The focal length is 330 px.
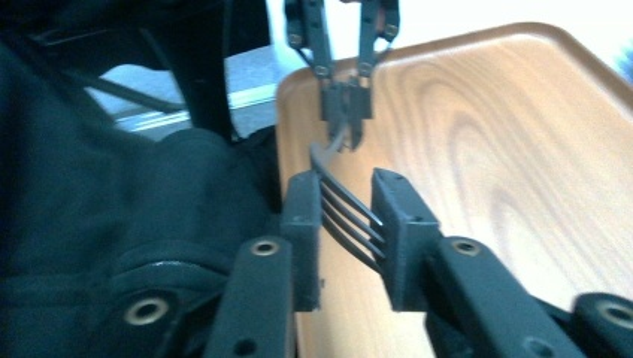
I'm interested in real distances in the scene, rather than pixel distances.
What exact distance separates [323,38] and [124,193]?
0.610ft

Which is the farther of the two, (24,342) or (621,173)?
(621,173)

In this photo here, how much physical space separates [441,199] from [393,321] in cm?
8.7

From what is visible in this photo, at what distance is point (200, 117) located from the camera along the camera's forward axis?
50.1cm

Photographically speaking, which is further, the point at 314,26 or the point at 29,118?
the point at 29,118

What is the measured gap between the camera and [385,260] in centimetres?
8.7

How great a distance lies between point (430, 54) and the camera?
1.005ft

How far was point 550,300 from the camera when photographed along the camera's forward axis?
173 mm

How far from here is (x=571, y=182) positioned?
210mm

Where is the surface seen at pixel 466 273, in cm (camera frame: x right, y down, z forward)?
(2.9, 1.8, 6.2)

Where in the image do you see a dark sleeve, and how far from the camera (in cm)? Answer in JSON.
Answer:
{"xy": [112, 224], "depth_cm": 21.8}

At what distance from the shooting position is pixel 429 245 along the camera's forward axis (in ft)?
0.250

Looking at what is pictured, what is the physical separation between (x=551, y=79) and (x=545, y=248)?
0.510 feet

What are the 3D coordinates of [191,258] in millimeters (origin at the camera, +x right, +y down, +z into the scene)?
(-69, 44, 181)

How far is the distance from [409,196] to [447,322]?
0.109 ft

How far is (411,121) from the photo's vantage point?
264mm

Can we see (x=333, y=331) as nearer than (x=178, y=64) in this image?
Yes

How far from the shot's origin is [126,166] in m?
0.264
